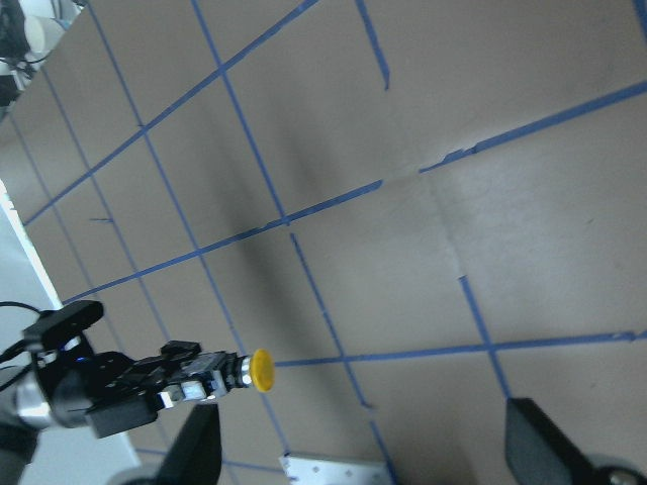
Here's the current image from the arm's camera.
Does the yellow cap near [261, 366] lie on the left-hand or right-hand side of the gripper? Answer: Left.
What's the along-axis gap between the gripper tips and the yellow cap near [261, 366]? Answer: 12.2 inches.
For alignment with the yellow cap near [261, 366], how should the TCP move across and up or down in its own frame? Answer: 3.1 inches to the left / 4.1 inches down.
